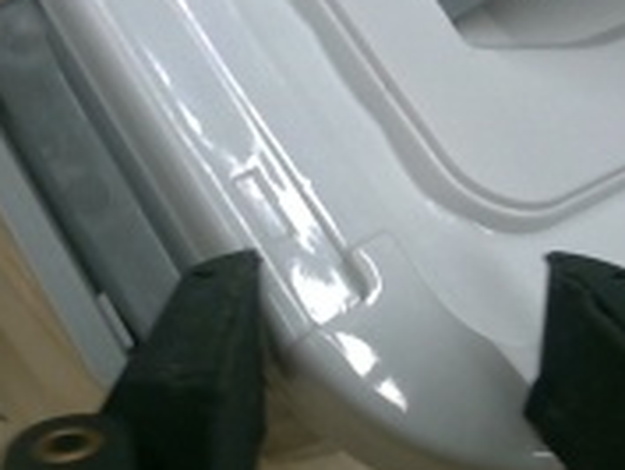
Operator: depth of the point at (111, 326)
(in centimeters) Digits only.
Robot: 12.9
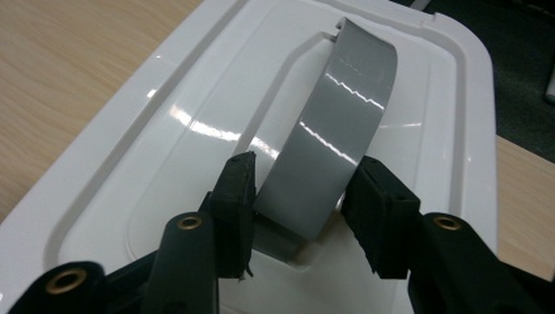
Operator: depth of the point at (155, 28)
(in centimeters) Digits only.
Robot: 33.5
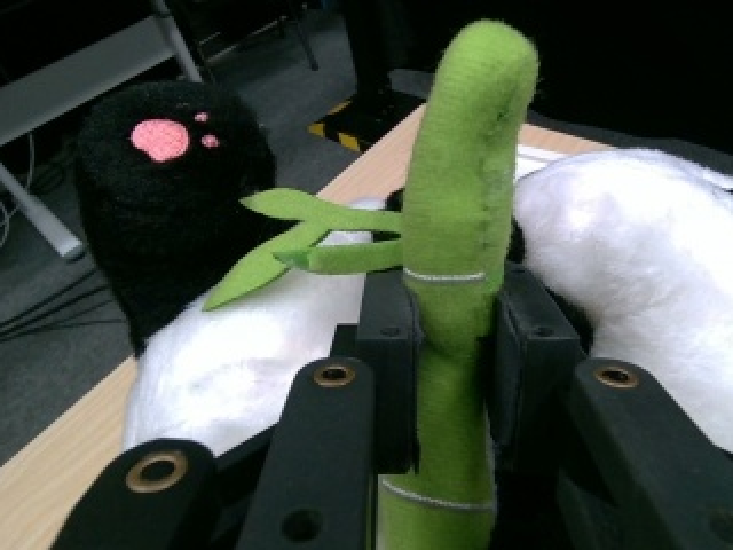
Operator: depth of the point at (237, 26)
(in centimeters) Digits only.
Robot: 254.8
